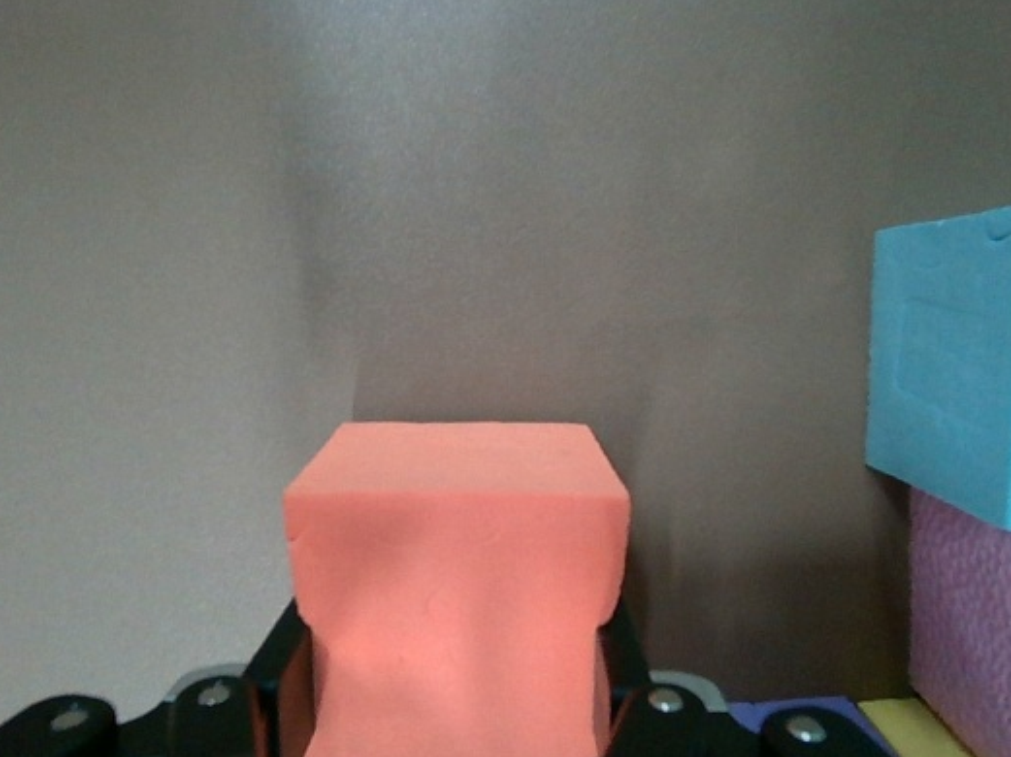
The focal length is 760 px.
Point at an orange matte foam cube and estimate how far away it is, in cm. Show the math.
Location: (458, 546)
Edges: (301, 609), (612, 609)
Apparent span = 612 - 301 = 311 px
Real span ≈ 5.6 cm
Distance from the camera = focal length * real span / apparent span = 760 * 5.6 / 311 = 13.7 cm
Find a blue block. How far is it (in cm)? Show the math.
Location: (994, 414)
Edges: (994, 210), (994, 523)
Apparent span = 523 - 210 = 313 px
Real span ≈ 6.0 cm
Distance from the camera = focal length * real span / apparent span = 760 * 6.0 / 313 = 14.6 cm
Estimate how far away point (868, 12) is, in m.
0.18
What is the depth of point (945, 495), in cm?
16.1
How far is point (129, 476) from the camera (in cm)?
19.8
